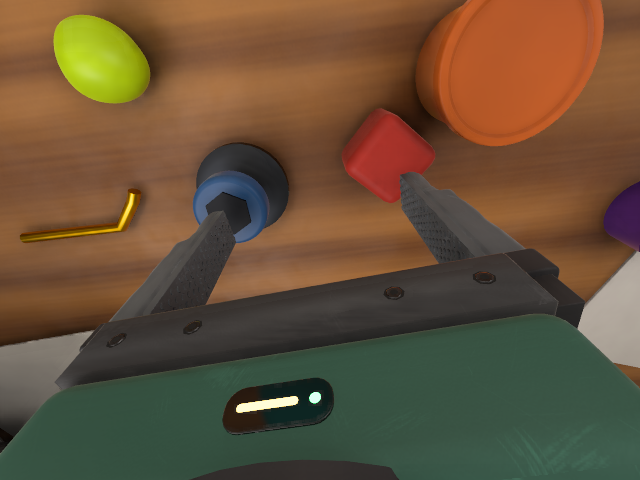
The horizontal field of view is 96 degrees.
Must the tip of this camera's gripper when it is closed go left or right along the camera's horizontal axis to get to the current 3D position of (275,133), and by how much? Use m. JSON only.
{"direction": "left", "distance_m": 0.031}

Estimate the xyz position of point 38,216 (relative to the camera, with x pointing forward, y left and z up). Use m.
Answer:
(0.257, 0.249, 0.021)

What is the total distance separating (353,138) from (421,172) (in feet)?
0.186

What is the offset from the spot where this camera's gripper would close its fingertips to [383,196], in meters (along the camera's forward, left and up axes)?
(0.019, -0.049, 0.012)

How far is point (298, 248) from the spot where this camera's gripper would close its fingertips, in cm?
9.9

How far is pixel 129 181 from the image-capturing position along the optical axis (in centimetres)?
24.3

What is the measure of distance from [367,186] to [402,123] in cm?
4.5

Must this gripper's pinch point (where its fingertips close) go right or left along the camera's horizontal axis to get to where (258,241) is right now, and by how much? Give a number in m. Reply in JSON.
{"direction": "left", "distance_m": 0.054}

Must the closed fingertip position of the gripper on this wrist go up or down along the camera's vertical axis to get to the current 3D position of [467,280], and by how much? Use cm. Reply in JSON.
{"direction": "down", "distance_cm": 2.8}

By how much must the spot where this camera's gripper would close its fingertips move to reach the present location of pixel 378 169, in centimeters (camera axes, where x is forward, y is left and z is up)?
(0.8, -4.3, 2.8)

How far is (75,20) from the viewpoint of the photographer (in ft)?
0.538

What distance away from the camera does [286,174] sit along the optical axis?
0.242m

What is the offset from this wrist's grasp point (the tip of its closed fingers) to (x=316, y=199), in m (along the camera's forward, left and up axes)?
(0.069, -0.001, 0.016)

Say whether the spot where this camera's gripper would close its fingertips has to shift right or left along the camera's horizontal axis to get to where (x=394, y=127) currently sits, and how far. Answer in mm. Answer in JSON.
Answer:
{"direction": "right", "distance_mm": 51}

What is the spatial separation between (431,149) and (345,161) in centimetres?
5.7

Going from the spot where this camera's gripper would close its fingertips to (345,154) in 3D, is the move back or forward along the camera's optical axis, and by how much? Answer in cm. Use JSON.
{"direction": "forward", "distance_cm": 2.6}

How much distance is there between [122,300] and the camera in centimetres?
30.5

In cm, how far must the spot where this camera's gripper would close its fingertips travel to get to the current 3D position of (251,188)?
4.6

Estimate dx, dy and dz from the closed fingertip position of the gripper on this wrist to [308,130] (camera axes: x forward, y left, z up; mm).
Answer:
(41, 5, 66)

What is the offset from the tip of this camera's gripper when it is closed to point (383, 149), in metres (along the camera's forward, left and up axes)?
(0.002, -0.045, 0.039)
